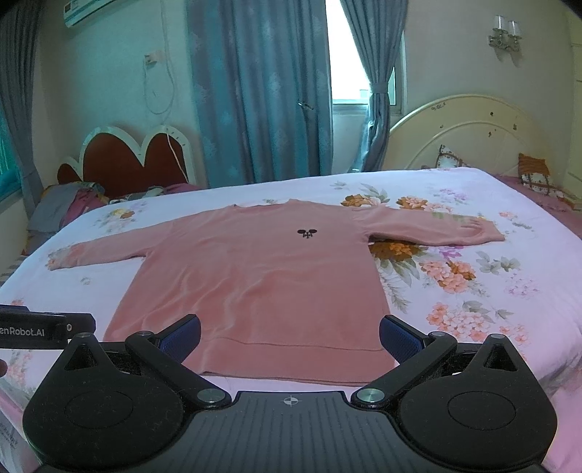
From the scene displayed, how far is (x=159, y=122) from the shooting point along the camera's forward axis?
61.52 inches

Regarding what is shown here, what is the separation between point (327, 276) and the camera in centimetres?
48.0

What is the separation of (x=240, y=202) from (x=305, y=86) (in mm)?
1046

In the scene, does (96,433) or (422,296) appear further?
(422,296)

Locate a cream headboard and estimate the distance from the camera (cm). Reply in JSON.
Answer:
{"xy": [470, 134], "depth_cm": 151.6}

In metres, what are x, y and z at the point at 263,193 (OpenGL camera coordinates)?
(-0.082, 0.187, -0.872)

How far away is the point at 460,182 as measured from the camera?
2.742ft

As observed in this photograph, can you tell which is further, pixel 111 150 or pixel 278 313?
pixel 111 150

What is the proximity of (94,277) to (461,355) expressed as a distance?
67.5 centimetres

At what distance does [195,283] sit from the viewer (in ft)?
1.585

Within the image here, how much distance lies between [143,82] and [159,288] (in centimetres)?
172.2

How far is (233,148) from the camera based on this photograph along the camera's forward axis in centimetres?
160.0

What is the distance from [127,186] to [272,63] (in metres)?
1.335

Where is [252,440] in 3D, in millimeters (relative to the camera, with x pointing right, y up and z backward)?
(-7, -37, -43)

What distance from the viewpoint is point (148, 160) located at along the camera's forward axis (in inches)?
65.25

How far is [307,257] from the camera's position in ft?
1.761

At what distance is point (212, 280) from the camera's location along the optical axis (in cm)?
49.1

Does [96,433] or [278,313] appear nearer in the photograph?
[96,433]
